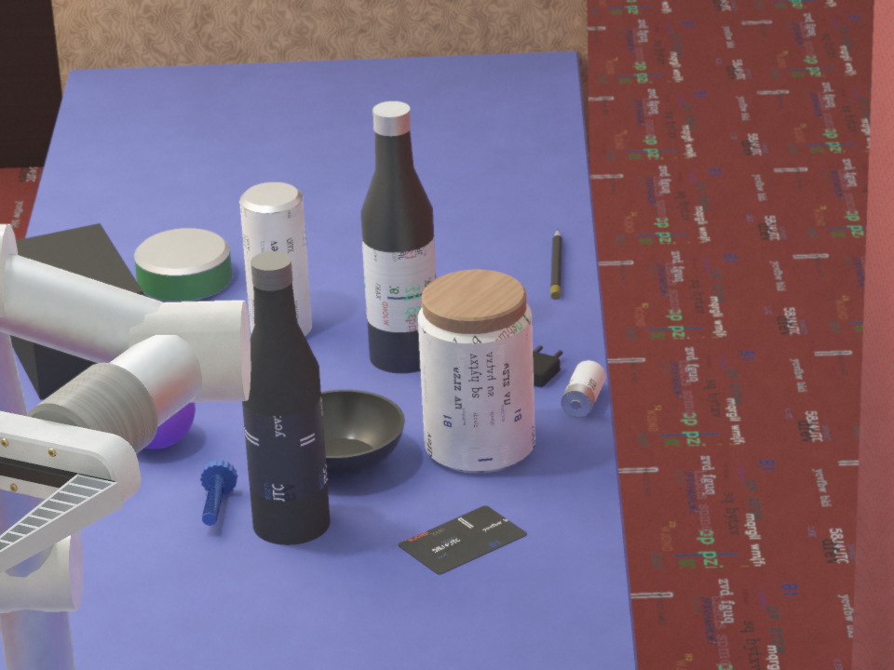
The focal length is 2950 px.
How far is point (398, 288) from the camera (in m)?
2.442
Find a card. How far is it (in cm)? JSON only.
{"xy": [462, 540], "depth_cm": 225.6}
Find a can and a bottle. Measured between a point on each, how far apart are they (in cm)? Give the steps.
Can: at (183, 265), depth: about 259.1 cm
Bottle: at (396, 245), depth: about 242.2 cm
Gap across the image: about 19.0 cm
Depth gap = 259.1 - 242.2 = 16.9 cm
Total distance = sqrt(gap across the image^2 + depth gap^2) = sqrt(19.0^2 + 16.9^2) = 25.4 cm
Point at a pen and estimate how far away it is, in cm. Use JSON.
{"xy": [556, 266], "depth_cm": 261.7}
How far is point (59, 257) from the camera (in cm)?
251.4
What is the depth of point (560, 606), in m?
2.176
